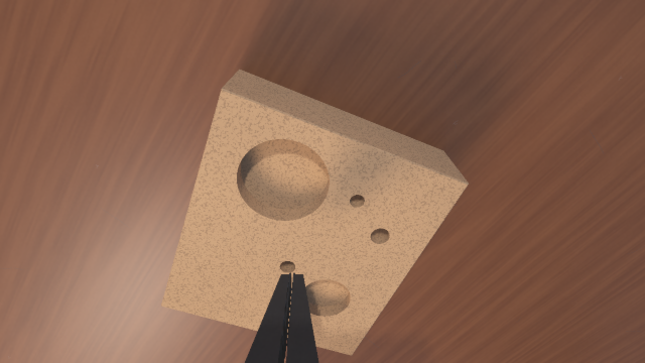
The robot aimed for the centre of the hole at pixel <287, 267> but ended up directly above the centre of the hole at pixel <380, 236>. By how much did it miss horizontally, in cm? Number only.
4
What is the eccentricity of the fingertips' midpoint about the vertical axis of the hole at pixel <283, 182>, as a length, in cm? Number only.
3
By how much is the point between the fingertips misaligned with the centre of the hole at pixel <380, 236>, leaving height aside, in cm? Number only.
4
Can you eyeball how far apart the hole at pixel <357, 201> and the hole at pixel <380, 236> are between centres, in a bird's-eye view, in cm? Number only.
2
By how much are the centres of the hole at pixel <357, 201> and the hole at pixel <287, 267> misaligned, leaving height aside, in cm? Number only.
4
